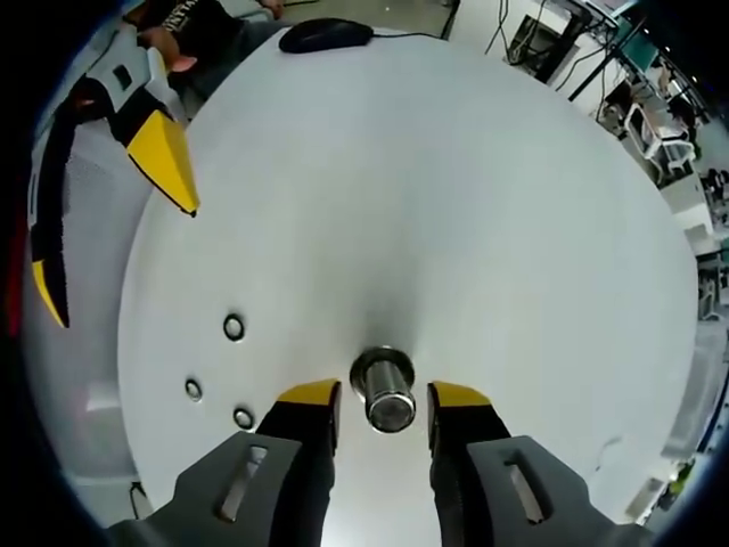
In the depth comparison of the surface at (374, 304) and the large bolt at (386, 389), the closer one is the large bolt at (386, 389).
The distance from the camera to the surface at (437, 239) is 15.1cm.
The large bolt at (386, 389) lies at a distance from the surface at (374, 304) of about 6.6cm.
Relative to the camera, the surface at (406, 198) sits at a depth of 15.4cm.
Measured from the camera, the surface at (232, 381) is 13.6cm away.
